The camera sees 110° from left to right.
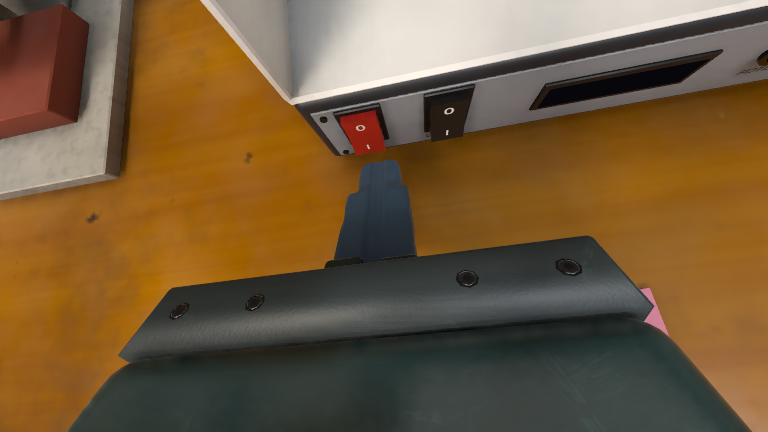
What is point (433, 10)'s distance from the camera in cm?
12.1

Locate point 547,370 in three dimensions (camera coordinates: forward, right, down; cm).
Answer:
(4.2, 2.5, 2.4)

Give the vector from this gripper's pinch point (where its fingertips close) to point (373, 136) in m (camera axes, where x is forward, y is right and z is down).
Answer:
(-0.002, -0.005, -0.022)

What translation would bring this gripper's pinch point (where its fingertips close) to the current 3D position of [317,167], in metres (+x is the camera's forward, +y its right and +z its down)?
(0.046, -0.048, -0.014)

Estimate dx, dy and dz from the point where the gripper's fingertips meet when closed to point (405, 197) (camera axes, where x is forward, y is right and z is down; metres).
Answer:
(-0.039, 0.010, 0.014)

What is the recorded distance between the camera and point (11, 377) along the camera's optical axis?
0.204 meters

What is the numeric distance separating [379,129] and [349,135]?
0.017 m

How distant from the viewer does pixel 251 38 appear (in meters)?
0.094

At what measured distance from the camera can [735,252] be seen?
0.149 m

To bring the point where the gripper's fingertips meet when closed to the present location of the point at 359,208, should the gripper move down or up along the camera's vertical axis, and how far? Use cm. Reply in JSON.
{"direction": "down", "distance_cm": 1.9}

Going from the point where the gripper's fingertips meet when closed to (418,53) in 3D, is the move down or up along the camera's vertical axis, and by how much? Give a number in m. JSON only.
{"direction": "up", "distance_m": 0.049}

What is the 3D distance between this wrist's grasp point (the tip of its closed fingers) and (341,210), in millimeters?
51

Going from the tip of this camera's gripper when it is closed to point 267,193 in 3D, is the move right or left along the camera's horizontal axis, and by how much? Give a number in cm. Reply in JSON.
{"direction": "left", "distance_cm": 8.6}

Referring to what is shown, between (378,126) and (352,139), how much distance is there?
0.059 feet

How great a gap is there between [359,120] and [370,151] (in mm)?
29

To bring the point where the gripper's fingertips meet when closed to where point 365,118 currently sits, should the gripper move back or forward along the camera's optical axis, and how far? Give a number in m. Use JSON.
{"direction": "back", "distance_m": 0.018}

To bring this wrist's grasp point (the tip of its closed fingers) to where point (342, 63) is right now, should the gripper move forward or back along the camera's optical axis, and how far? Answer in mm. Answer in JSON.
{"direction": "back", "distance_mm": 28}

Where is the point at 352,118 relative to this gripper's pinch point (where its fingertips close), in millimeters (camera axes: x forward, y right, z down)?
(-17, -15, -27)

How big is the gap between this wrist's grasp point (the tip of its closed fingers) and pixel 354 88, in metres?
0.048

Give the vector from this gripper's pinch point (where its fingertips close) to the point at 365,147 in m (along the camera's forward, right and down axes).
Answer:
(0.006, -0.010, -0.018)
